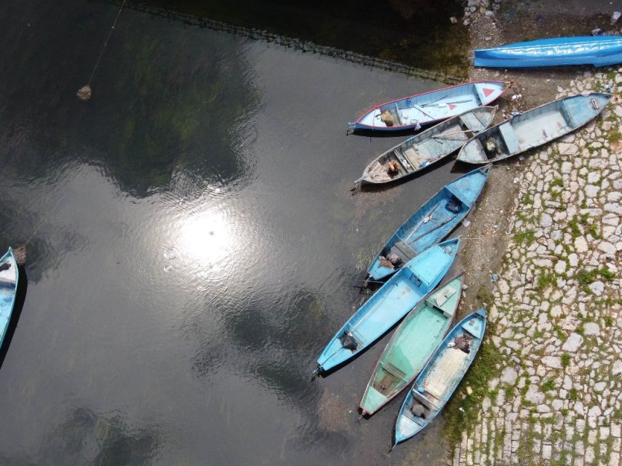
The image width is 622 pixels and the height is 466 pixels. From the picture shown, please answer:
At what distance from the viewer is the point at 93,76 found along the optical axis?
95.6 feet

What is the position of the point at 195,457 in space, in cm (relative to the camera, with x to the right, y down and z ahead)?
(-522, 1015, 2261)

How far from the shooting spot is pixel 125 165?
27383 millimetres

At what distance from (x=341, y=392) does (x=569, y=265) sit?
38.5 feet

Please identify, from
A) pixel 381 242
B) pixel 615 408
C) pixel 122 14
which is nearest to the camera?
pixel 615 408

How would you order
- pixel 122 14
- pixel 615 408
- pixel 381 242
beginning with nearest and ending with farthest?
1. pixel 615 408
2. pixel 381 242
3. pixel 122 14

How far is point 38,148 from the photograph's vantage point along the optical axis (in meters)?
27.5

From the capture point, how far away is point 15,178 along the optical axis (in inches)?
1059

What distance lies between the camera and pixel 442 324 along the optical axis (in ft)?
77.7

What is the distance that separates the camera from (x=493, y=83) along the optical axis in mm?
27189

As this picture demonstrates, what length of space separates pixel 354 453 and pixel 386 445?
1.47 m

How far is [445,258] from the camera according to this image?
24225 millimetres

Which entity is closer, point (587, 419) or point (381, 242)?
point (587, 419)

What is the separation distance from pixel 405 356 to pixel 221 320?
8.83m

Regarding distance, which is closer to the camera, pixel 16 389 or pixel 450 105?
pixel 16 389

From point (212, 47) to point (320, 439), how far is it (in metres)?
22.3

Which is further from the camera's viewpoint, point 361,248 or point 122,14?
point 122,14

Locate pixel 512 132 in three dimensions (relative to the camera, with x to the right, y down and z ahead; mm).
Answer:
(9953, -4999, 26301)

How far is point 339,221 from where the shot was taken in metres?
26.2

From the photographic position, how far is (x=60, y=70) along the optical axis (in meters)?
29.3

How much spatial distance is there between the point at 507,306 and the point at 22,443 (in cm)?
2313

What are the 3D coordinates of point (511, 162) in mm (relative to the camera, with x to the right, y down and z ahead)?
(9929, -3550, 26330)

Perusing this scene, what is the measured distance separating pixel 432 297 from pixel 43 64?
2584 cm
